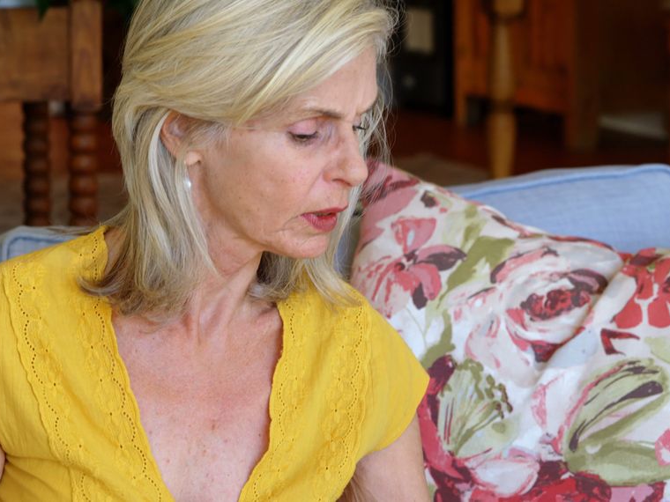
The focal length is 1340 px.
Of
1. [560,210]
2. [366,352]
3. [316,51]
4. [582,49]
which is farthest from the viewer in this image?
[582,49]

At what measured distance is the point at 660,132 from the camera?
633cm

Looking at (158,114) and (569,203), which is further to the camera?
(569,203)

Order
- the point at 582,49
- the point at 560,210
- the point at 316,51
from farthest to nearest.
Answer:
the point at 582,49 > the point at 560,210 > the point at 316,51

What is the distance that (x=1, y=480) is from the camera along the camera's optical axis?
52.1 inches

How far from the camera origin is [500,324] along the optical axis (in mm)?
1546

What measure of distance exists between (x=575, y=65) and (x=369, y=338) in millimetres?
4771

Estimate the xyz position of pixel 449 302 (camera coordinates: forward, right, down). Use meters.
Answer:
(1.58, 0.13, 0.06)

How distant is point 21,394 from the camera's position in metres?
1.26

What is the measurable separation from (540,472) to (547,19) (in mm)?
4937

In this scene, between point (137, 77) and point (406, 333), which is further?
point (406, 333)

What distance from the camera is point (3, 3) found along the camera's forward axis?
260 cm

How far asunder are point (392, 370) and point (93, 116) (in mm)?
1495

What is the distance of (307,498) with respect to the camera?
54.5 inches

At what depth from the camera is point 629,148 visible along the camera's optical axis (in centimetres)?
600

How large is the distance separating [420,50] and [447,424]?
18.6ft

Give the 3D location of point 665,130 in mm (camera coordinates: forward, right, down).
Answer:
(6318, 1546, -564)

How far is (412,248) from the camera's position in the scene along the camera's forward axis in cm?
165

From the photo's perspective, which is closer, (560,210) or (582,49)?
(560,210)

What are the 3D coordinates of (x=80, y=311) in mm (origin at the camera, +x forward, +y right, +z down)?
(1331, -254, 60)

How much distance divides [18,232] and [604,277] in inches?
28.4

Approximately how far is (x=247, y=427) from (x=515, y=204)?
627mm

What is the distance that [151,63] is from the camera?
1231 mm
